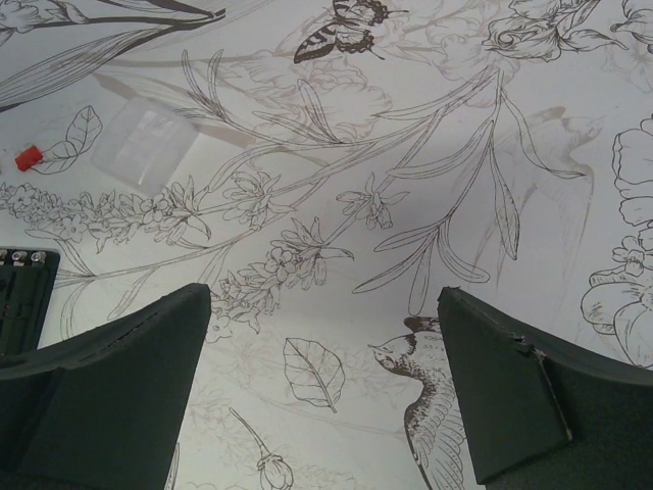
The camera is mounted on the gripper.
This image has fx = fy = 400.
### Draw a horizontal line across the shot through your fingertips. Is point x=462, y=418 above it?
no

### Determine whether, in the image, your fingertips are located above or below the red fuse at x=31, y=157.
below

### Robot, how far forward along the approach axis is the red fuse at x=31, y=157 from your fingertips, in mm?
164 mm

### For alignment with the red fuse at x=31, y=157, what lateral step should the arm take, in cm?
left: 22.3 cm

